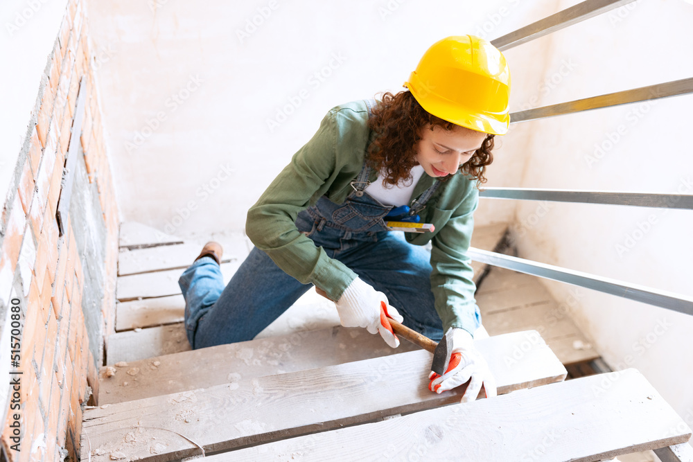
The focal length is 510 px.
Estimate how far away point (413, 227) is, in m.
1.67
